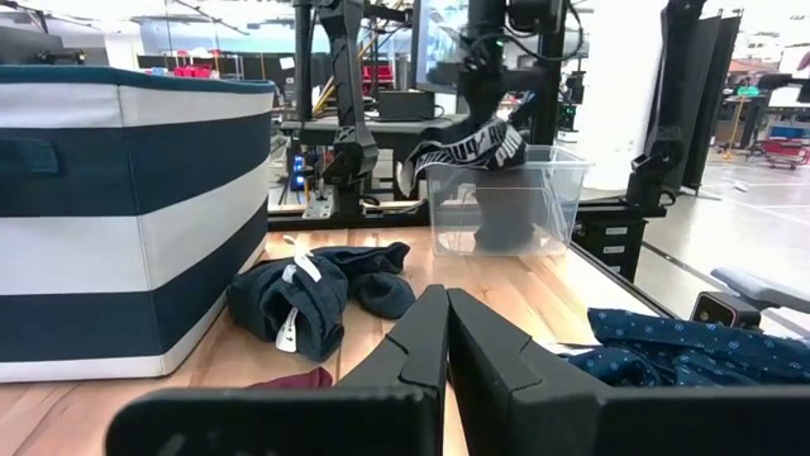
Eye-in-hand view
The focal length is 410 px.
Tell me whether the tall striped basket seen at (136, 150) is above or below the gripper axis in the wrist view, and how far. [centimetres]
up: 0.6 cm
In gripper coordinates, how is the white tag seen at (285, 337) offset from the fingertips (centimetres)?
left: 14.3 cm, down: 20.0 cm, forward: 27.5 cm
How far is the garment seen at (660, 352) from the end effector fingertips (centimetres)?
approx. 34.1 cm
How much lateral travel brings the tool tip in line with the tall striped basket (centimetres)?
left: 22.9 cm
How far must the jaws travel forward to reach the level of the tall striped basket (centimetres)?
approx. 23.0 cm
